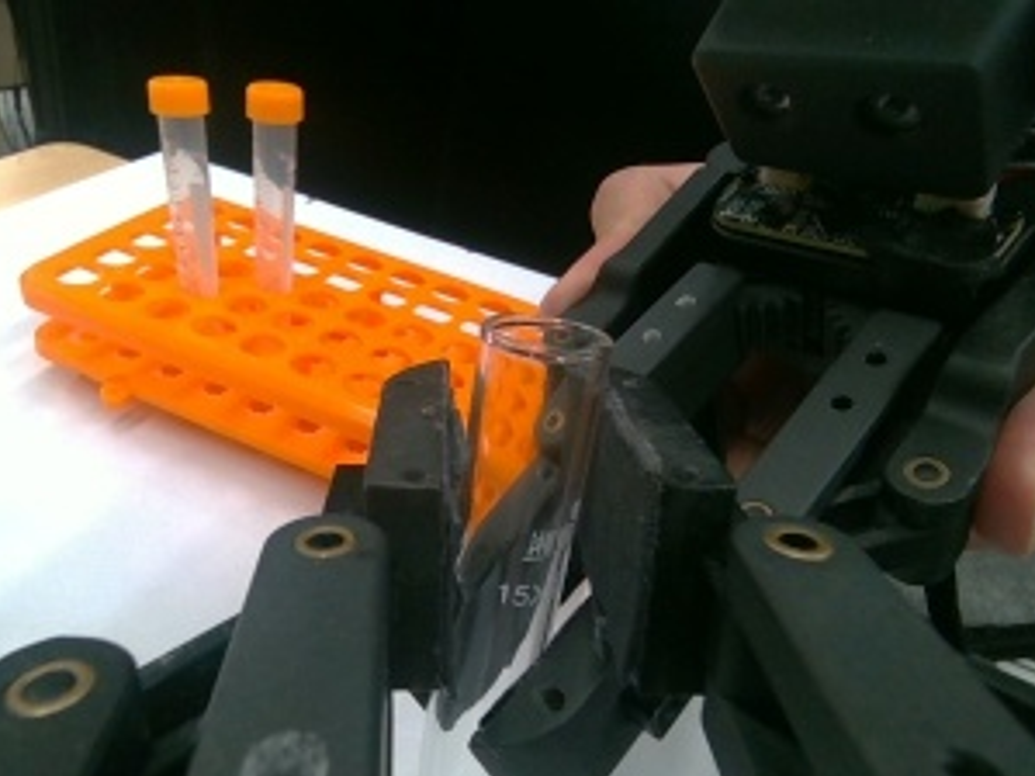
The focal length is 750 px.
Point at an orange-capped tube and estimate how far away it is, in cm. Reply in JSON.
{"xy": [275, 95], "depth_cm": 28.2}
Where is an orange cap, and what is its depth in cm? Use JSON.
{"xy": [178, 91], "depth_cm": 27.3}
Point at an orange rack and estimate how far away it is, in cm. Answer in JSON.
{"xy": [264, 365], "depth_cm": 28.3}
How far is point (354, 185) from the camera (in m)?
1.23
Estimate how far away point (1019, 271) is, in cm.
11.5
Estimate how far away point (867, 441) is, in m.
0.10
